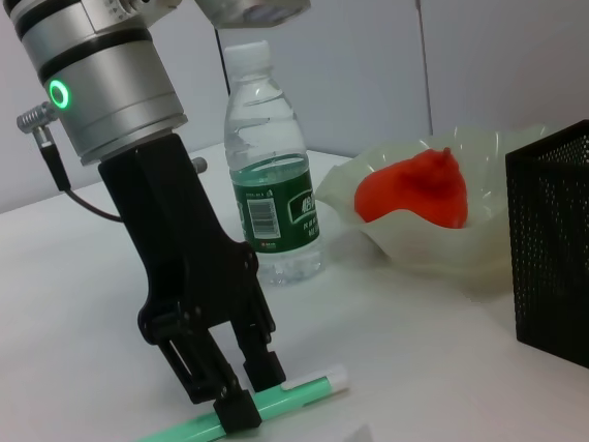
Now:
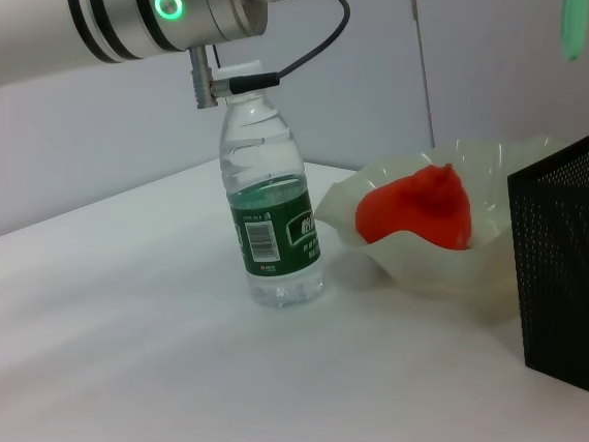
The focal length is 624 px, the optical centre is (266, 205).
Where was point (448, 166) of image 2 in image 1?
[447, 150]
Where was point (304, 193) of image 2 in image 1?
[305, 172]
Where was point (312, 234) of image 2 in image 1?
[312, 213]
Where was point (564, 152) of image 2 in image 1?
[560, 134]
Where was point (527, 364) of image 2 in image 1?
[518, 338]
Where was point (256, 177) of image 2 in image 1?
[260, 155]
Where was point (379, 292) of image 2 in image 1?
[376, 271]
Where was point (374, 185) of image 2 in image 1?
[373, 169]
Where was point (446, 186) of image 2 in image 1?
[444, 170]
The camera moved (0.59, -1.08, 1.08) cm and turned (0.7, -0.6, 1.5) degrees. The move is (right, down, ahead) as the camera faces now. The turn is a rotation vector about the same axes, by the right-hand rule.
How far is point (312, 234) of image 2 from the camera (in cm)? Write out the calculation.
In image 1: (312, 213)
Lens distortion: small
Without the rotation = (312, 213) rotated by (-0.7, 0.6, -1.5) degrees = (319, 219)
Shift in y = 219 - 234 = -15 px
Pixels from centre = 219 - 205 = 14 px
Depth = (focal length * move down - pixels from centre * move ahead) / shift = (624 * (-1.08) - 14 * 1.08) / (-15) = (-673.92 - 15.12) / (-15) = -689.04 / (-15) = 45.9 cm
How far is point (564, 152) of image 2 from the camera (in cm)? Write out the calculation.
In image 1: (560, 134)
Lens distortion: small
Without the rotation = (560, 134) rotated by (-0.7, 0.6, -1.5) degrees = (566, 134)
Shift in y = 134 - 152 = -18 px
Pixels from centre = 134 - 205 = -71 px
Depth = (focal length * move down - pixels from centre * move ahead) / shift = (624 * (-1.08) - (-71) * 1.08) / (-18) = (-673.92 - (-76.68)) / (-18) = -597.24 / (-18) = 33.2 cm
